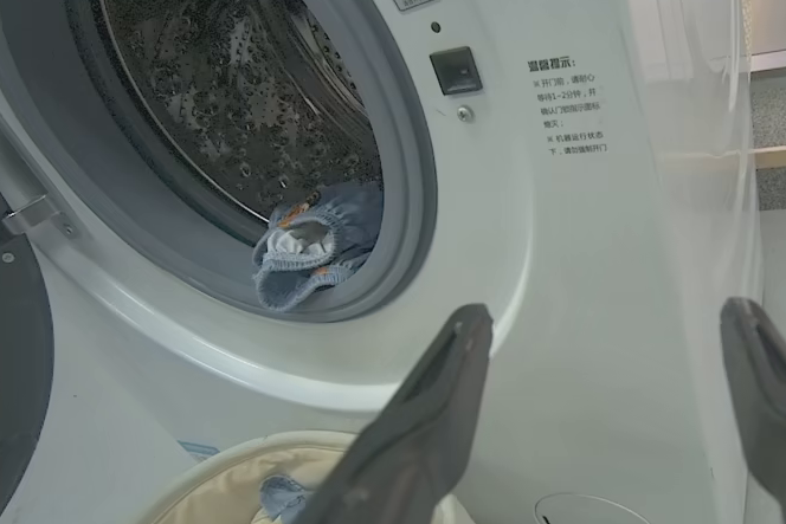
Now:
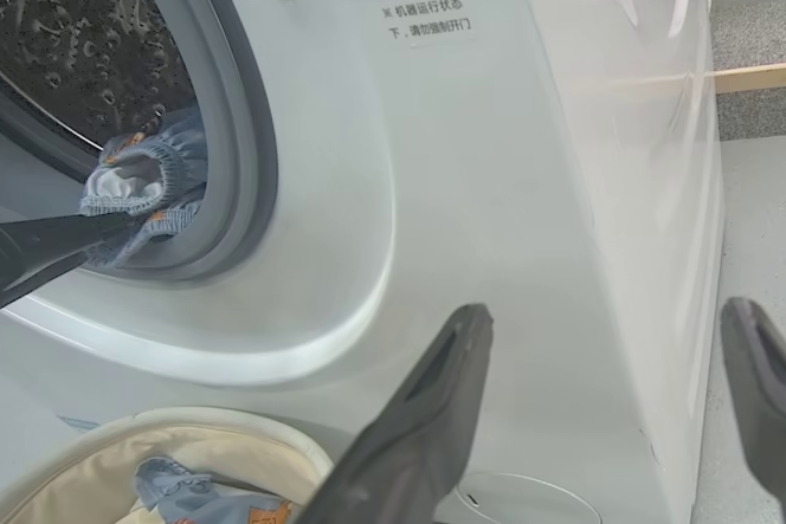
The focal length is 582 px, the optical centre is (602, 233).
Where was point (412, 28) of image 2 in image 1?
[566, 149]
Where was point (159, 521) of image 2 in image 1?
out of view
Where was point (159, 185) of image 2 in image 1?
[322, 245]
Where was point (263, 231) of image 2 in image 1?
[407, 284]
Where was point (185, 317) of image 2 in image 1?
[322, 354]
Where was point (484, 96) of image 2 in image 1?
[609, 192]
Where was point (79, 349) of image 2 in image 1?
[227, 379]
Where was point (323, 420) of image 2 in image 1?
hidden
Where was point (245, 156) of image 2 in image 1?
[412, 227]
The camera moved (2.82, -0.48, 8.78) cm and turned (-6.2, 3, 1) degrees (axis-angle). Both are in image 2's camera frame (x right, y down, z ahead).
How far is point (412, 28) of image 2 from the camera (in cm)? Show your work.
In image 1: (566, 149)
Lens distortion: small
Without the rotation = (566, 149) rotated by (6.2, -3, -1) degrees = (532, 84)
Disparity in x = 532 − 412 = 120 px
Pixels from centre = 532 − 602 = -70 px
Depth = (focal length × move right − pixels from centre × move ahead) / disparity = (582 × 2.82 − (-70) × 8.78) / 120 = (1641.24 − (-614.6)) / 120 = 2255.84 / 120 = 18.8 cm
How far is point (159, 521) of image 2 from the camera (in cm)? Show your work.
In image 1: out of view, so can't triangulate
Depth ≈ 41.6 cm
